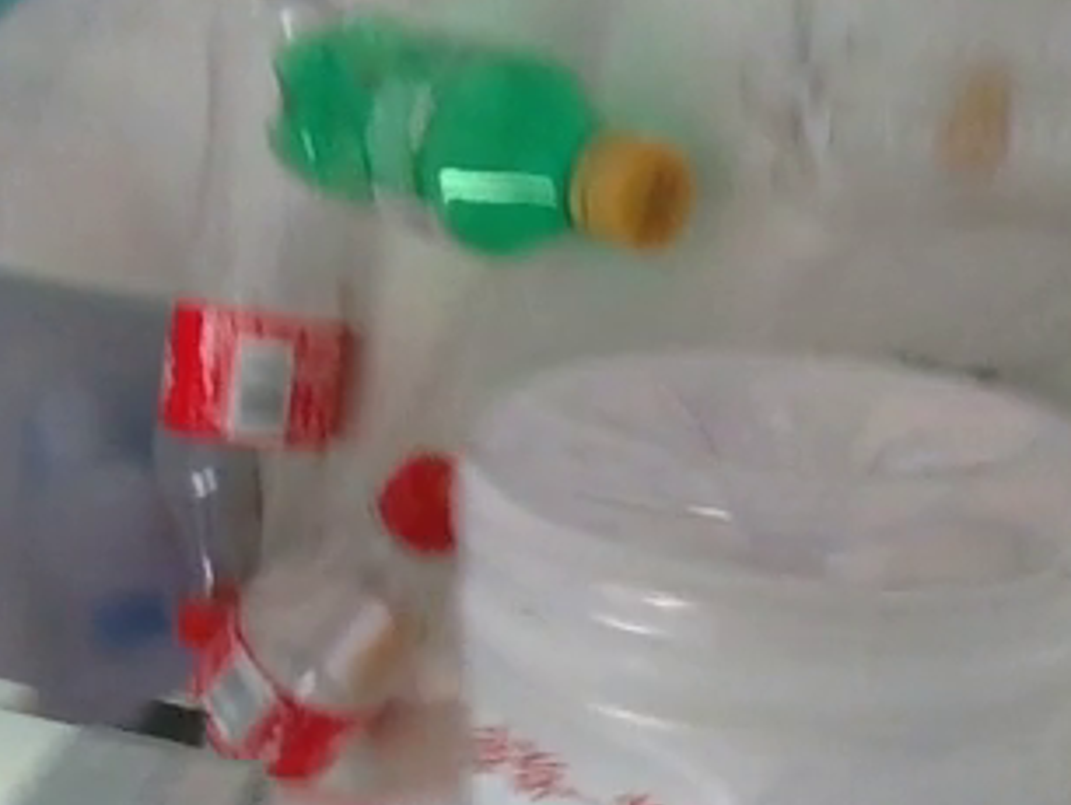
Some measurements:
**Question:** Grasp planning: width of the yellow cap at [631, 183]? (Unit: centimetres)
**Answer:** 3.2 centimetres.

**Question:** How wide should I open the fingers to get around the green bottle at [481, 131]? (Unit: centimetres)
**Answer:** 5.6 centimetres.

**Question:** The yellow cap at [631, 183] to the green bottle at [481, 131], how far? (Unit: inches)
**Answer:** 2.0 inches.

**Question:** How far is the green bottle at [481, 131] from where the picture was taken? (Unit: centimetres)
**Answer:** 38.3 centimetres.

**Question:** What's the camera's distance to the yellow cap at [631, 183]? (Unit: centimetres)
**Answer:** 36.2 centimetres.

